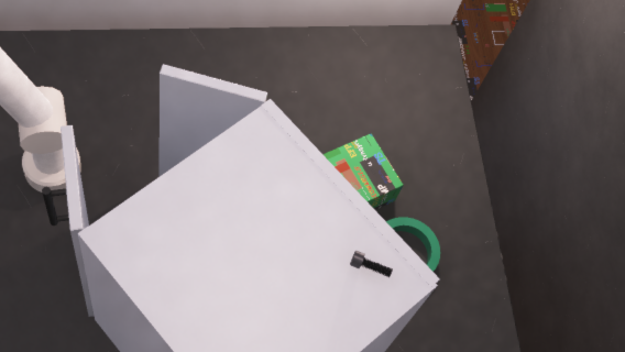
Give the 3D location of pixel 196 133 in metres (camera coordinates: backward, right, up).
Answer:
(-1.287, -0.156, 0.057)

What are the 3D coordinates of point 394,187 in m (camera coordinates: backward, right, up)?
(-1.453, 0.122, -0.017)

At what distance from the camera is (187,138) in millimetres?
1304

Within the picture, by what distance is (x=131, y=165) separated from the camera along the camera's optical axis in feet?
4.82

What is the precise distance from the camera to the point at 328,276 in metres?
1.09

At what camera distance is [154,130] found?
150.2cm

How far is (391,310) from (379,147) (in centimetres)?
44.2

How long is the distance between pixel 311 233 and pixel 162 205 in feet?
0.57

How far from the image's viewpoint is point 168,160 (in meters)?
1.38

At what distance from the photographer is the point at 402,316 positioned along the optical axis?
108.7cm

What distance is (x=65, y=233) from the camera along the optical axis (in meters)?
1.41

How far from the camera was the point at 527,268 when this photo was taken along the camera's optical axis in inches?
66.93

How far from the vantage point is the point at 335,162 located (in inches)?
57.37

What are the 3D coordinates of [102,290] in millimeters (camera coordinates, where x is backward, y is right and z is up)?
(-1159, -255, -140)
